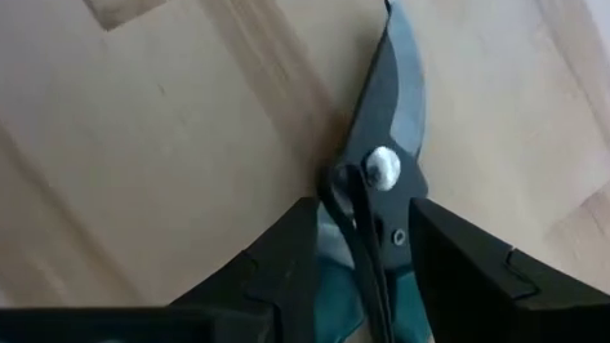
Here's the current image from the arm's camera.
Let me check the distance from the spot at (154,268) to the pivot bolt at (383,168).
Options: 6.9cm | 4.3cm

6.9cm

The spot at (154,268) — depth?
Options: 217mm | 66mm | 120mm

120mm

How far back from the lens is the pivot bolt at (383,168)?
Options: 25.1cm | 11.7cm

11.7cm

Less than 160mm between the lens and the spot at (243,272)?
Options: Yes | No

Yes

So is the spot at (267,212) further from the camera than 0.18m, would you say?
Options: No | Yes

No

